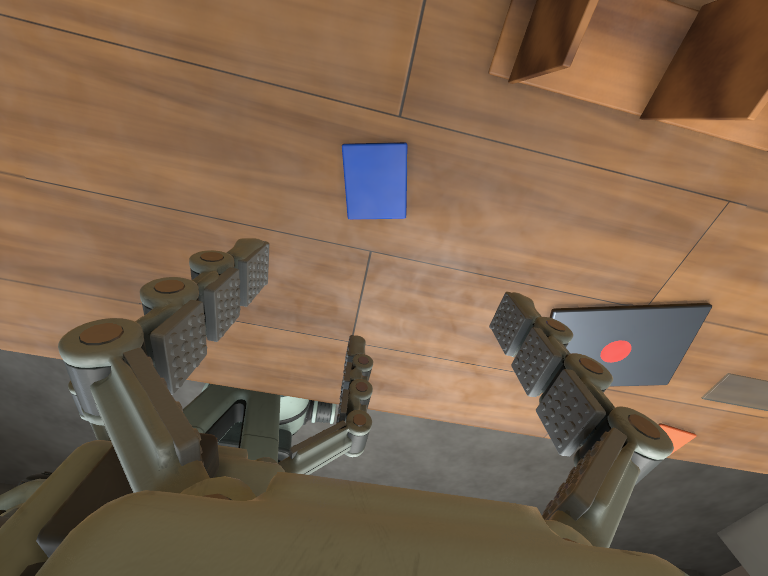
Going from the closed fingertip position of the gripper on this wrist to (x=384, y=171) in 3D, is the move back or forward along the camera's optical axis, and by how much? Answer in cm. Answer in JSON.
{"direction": "forward", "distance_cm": 13.0}

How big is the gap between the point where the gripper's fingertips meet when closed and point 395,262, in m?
0.18

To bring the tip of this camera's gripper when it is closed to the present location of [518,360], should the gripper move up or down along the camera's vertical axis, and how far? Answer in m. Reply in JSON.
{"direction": "down", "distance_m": 0.032}

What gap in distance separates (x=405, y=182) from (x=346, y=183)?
56mm

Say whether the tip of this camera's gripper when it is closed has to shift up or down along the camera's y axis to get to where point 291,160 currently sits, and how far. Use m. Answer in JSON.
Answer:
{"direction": "up", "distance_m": 0.119}

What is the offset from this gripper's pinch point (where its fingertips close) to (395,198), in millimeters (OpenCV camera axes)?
(10, -87, 142)

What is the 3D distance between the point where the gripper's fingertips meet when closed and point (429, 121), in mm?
189

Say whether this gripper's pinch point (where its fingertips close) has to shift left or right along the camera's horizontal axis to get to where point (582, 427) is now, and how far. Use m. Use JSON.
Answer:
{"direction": "right", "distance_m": 0.059}

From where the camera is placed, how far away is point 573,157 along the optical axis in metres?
0.28

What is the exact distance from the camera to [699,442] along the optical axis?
476mm

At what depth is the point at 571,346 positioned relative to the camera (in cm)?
37.5

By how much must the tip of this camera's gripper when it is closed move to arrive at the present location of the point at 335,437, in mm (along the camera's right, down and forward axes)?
(-27, 81, 10)

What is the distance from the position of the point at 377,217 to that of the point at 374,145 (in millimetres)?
66

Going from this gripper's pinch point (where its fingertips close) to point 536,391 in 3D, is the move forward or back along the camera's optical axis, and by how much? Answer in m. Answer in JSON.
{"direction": "back", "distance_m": 0.033}

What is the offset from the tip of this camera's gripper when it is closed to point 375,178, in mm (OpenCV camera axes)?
(-10, -103, 134)

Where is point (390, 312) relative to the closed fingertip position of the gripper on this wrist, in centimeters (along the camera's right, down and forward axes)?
(0.6, 3.1, 21.4)

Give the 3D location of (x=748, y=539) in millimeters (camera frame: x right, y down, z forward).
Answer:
(2689, 1855, 2204)

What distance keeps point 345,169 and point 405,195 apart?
6.2 centimetres

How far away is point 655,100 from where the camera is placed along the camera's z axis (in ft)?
0.80

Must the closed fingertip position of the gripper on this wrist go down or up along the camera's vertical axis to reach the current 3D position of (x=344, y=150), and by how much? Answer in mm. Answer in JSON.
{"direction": "up", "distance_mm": 124}
